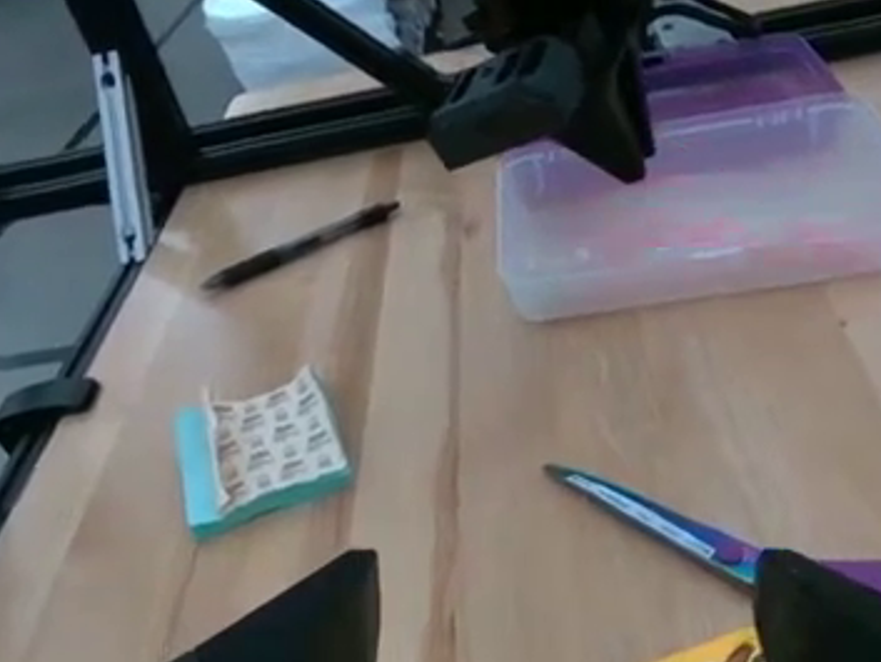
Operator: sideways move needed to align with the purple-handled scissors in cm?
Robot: 7.3 right
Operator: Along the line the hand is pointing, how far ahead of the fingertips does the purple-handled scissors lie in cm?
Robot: 17.2
